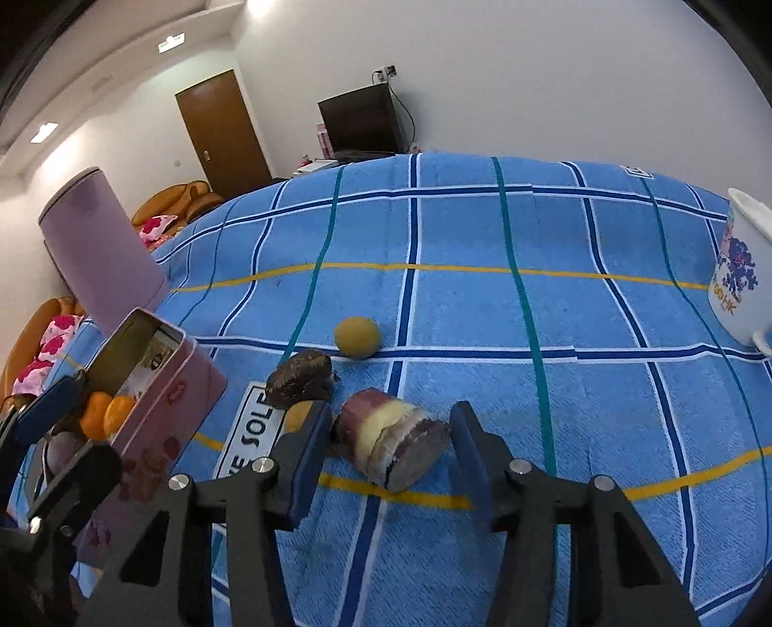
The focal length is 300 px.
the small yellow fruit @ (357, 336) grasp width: 3 centimetres
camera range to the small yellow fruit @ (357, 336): 17 centimetres
